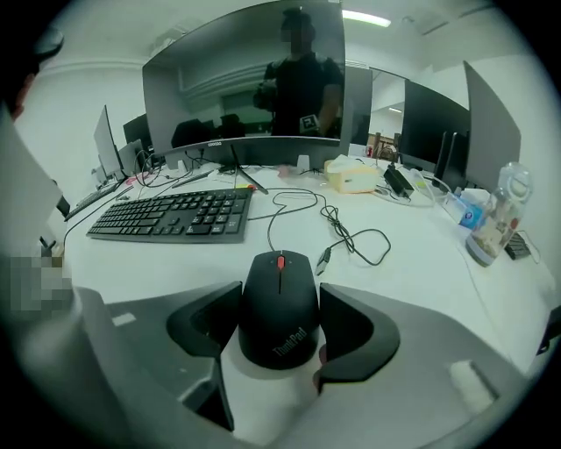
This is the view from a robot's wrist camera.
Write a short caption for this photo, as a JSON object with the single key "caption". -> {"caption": "A gripper around a black ThinkPad mouse on a cluttered white office desk with a keyboard and monitors"}
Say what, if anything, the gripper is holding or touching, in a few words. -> A black ThinkPad computer mouse
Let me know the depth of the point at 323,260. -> The camera is 13.2 cm from the point at 323,260.
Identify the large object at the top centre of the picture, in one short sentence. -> It is a computer monitor with a dark, reflective screen.
